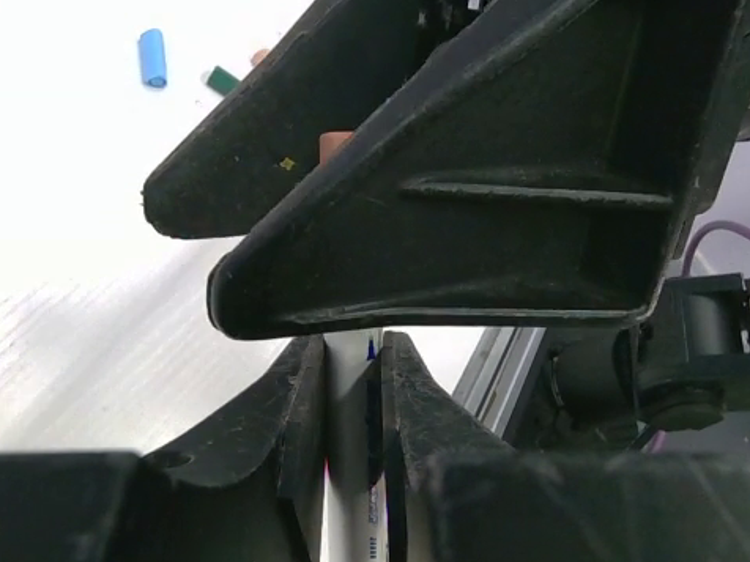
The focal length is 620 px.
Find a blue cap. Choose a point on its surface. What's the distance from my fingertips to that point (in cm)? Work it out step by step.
Where the fingertips would meet: pixel (356, 340), depth ≈ 14.9 cm
Blue cap: pixel (150, 43), depth ≈ 33.9 cm
Forward = object depth - fingertip depth = 33.9 - 14.9 = 19.0 cm
Right of the fingertips ≈ -12.2 cm
Down from the fingertips ≈ -14.4 cm
Distance = sqrt(forward^2 + right^2 + down^2) = sqrt(19.0^2 + (-12.2)^2 + (-14.4)^2) = 26.8 cm
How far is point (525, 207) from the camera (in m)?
0.114
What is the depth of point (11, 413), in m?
0.252
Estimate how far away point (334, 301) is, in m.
0.109
